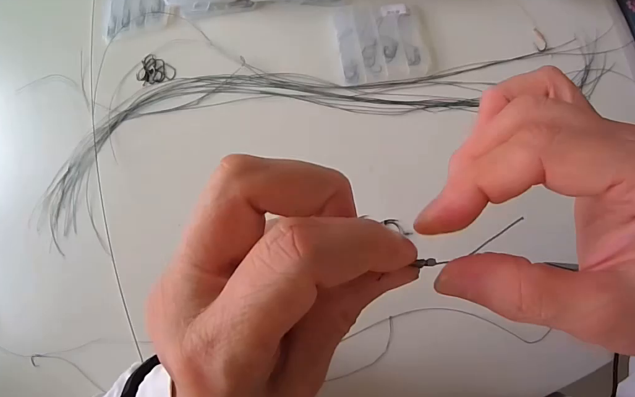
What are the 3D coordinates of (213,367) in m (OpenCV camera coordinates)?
(-0.025, 0.039, 0.081)

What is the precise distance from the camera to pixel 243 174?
0.090 m

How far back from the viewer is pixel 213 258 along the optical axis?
0.090 meters

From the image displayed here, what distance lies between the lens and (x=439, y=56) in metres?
0.279

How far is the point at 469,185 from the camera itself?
0.311 ft

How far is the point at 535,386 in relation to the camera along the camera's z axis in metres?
0.264

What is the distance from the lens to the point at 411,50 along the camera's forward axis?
0.279 metres

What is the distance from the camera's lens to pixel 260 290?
0.078m

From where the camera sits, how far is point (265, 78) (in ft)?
0.935

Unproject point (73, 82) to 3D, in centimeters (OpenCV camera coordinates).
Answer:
(-24.6, -11.0, 31.1)

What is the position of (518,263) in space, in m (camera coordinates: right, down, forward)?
(0.054, 0.018, 0.093)

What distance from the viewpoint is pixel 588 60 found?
27.1cm

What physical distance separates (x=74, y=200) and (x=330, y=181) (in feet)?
0.989
